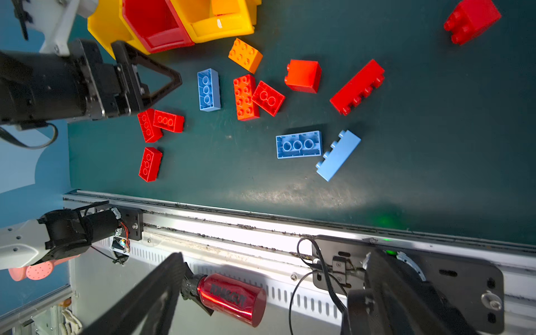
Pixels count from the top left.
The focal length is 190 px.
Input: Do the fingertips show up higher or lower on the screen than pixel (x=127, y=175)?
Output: In the image, the fingertips appear lower than pixel (x=127, y=175).
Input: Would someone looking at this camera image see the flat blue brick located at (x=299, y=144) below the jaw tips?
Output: No.
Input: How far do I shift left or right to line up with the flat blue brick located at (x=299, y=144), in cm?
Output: The lateral offset of the flat blue brick located at (x=299, y=144) from the gripper fingertips is 4.7 cm right.
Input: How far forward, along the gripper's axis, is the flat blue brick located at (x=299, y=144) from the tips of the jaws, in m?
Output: The approach-axis offset between the TCP and the flat blue brick located at (x=299, y=144) is 0.185 m.
